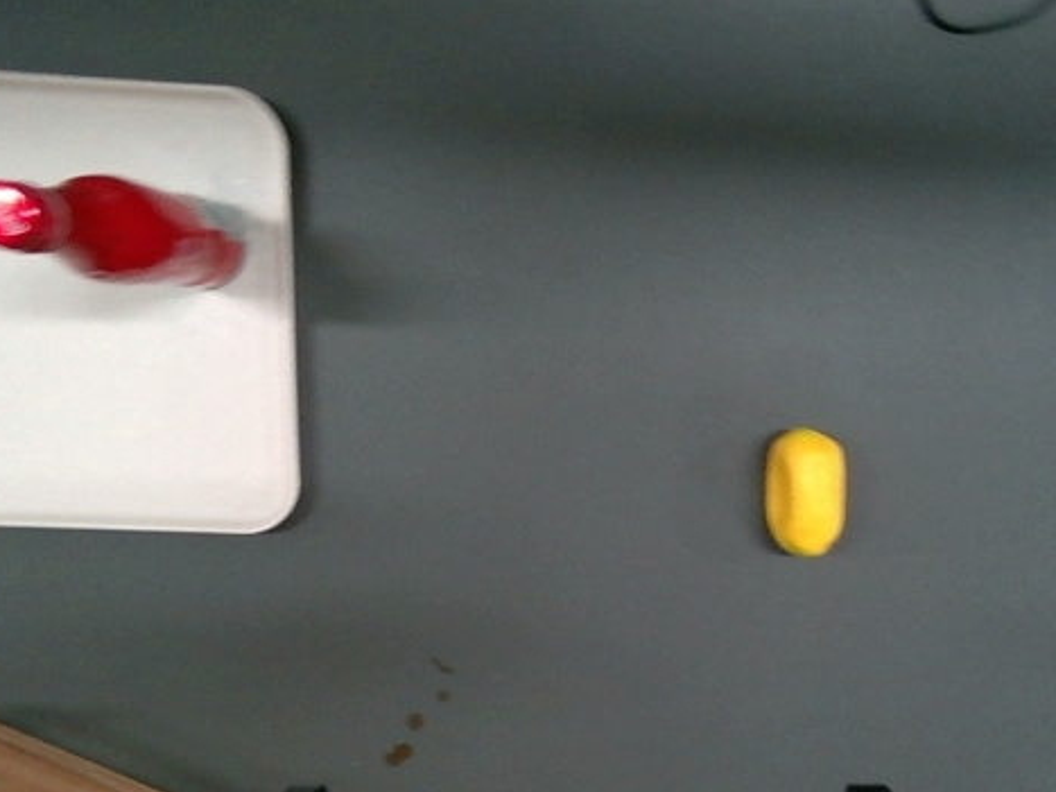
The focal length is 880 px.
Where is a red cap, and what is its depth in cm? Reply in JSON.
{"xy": [16, 213], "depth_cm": 35.1}
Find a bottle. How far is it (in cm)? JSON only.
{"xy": [116, 229], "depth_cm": 39.7}
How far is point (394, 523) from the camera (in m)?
0.570
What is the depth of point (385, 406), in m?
0.554
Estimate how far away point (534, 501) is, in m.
0.572
